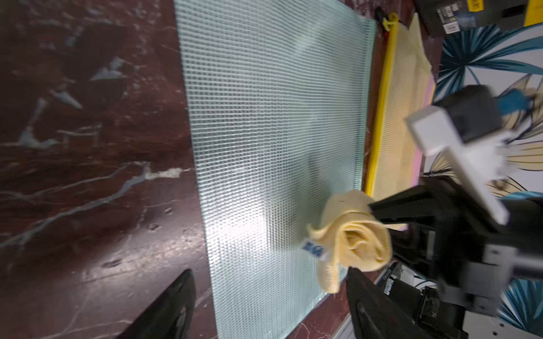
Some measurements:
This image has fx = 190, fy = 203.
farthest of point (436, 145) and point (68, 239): Point (436, 145).
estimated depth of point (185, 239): 0.133 m.
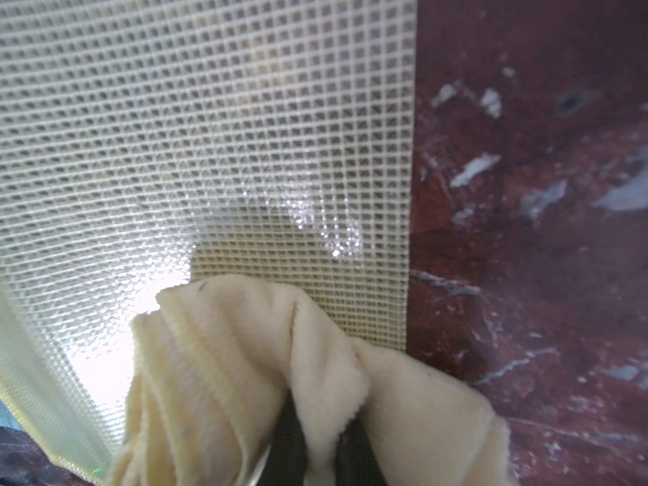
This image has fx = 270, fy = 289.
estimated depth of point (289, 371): 0.082 m.
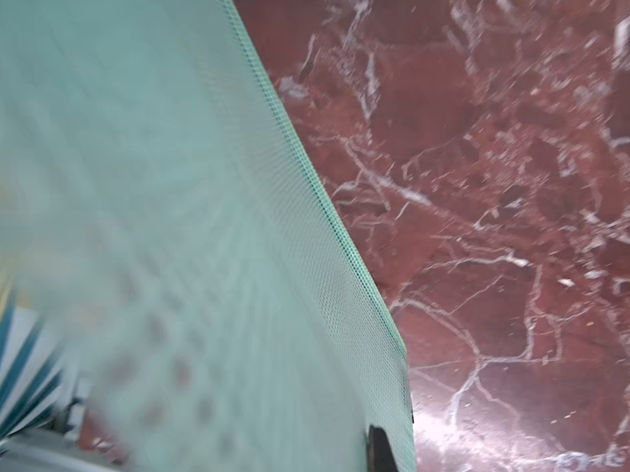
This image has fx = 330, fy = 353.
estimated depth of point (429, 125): 0.342 m.
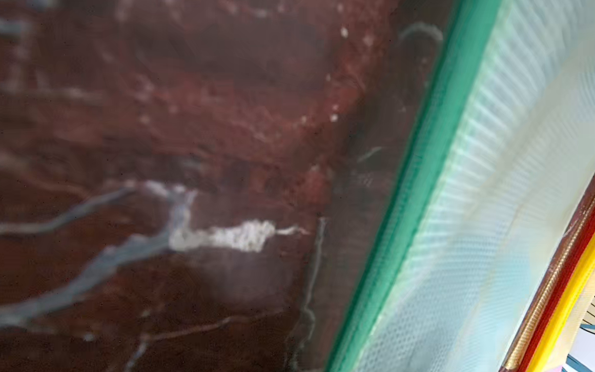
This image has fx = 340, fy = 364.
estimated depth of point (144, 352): 0.059 m.
